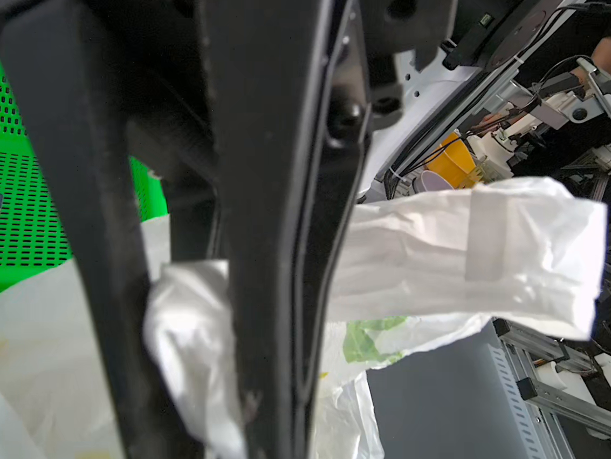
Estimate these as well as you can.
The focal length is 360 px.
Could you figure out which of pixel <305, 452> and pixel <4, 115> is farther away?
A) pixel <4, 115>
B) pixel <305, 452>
A
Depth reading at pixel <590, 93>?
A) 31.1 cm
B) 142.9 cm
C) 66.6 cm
C
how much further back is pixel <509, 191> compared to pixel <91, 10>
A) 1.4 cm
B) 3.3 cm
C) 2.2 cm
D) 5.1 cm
B
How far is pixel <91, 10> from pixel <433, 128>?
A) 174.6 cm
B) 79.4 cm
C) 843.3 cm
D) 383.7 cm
B
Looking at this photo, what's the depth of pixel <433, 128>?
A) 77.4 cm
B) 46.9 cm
A
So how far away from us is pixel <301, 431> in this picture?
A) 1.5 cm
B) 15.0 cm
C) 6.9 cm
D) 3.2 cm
C
